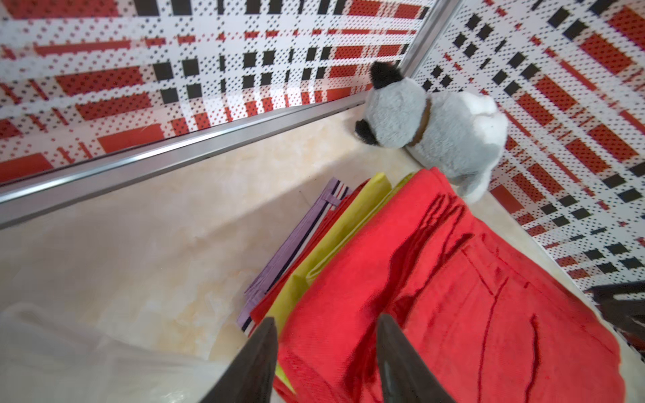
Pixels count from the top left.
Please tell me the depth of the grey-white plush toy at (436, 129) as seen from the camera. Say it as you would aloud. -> Three hundred sixty-five millimetres
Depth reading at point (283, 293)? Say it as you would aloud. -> One hundred ninety-one millimetres
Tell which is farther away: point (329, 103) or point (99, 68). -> Point (329, 103)
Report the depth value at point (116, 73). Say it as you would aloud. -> Two hundred thirty-six millimetres
